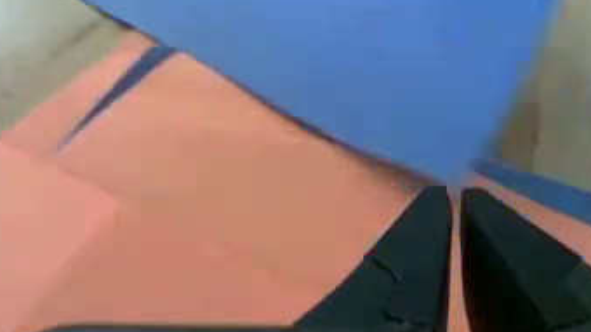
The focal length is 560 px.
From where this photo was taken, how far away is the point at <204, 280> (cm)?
21.8 cm, roughly.
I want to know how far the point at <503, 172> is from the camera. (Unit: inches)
Close to 11.4 in.
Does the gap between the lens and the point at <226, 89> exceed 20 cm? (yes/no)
yes
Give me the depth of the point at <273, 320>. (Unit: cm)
About 21.1 cm.
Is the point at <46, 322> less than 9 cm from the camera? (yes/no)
no
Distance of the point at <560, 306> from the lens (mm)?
Maybe 59 mm.
